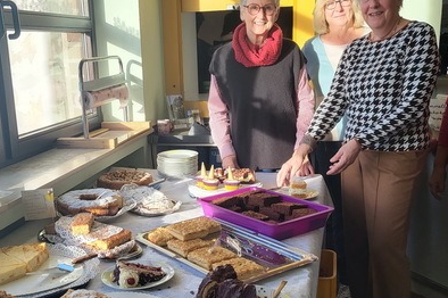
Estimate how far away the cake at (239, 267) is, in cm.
119.4
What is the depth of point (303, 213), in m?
1.476
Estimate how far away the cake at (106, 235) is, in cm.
137.4
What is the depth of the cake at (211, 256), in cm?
127.5
